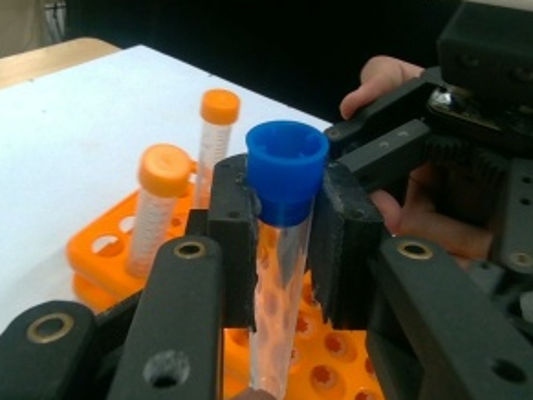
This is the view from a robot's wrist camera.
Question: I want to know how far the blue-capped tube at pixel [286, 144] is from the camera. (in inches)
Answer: 3.8 in.

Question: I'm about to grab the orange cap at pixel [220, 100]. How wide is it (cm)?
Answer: 1.9 cm.

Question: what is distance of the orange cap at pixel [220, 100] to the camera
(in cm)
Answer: 21.2 cm.

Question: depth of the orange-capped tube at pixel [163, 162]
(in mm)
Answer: 158 mm.

